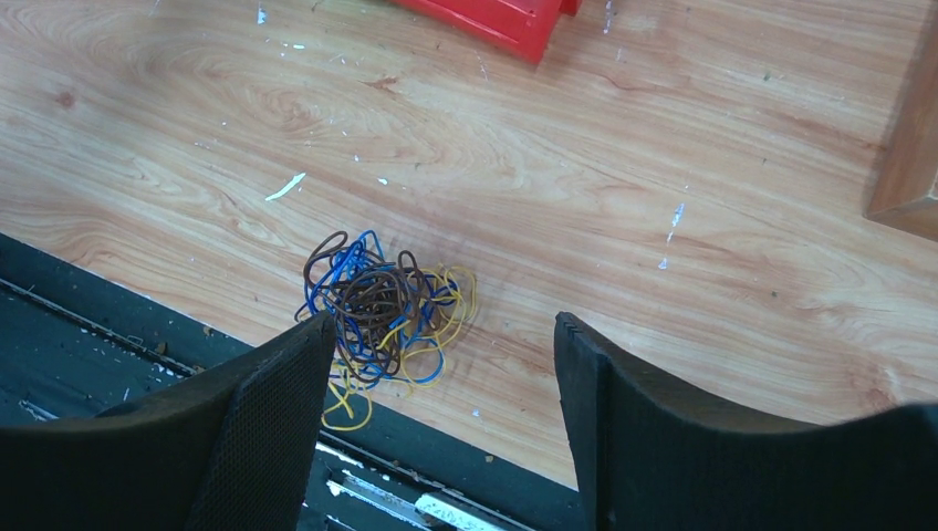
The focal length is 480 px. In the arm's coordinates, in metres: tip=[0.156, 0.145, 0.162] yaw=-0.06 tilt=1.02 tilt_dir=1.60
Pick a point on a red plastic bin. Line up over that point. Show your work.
Red plastic bin: at (512, 22)
Spot straight below the gripper: (492, 329)
Gap right in the image ≈ 0.017 m
Gap up in the image ≈ 0.181 m
Image right, in the arm's axes = (cos(yaw), sin(yaw)) = (cos(-0.06), sin(-0.06)) = (0.998, -0.060)
Image up, in the arm's axes = (-sin(yaw), cos(yaw)) = (0.060, 0.998)
Move = gap right × image right + gap up × image up = 0.017 × (0.998, -0.060) + 0.181 × (0.060, 0.998) = (0.028, 0.180) m
Goal = tip + move = (0.156, 0.145) + (0.028, 0.180) = (0.184, 0.325) m
Distance to move = √(0.028² + 0.180²) = 0.182 m
Already lined up (within 0.02 m)? 0.182 ≥ 0.02, so no
